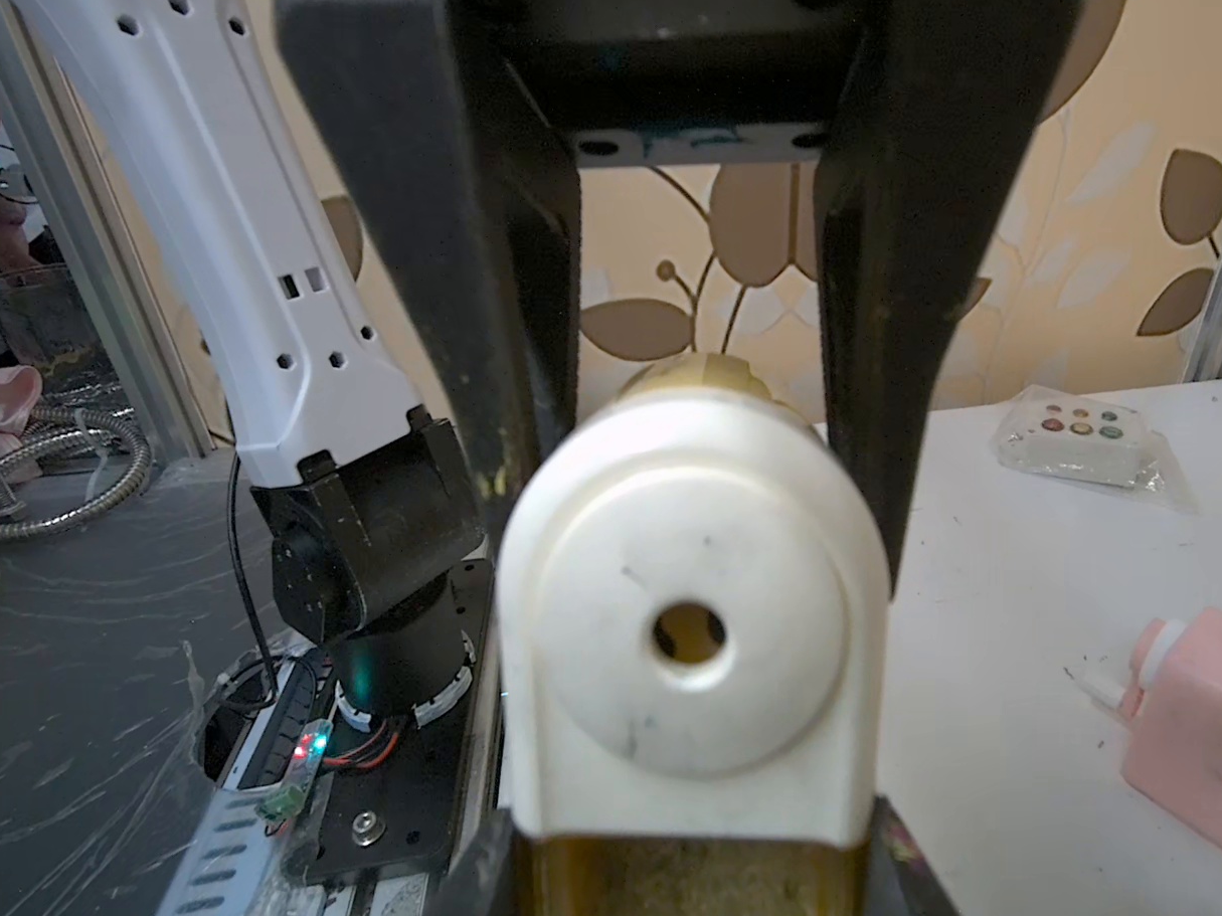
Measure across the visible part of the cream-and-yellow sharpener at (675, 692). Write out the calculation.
Physical span ~ 4.6 cm
Edges: (506, 689), (879, 697)
Span in the image = sqrt((879 - 506)**2 + (697 - 689)**2) = 373 px
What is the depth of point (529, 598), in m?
0.081
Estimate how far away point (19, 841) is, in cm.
31.5
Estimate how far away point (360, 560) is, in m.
0.285
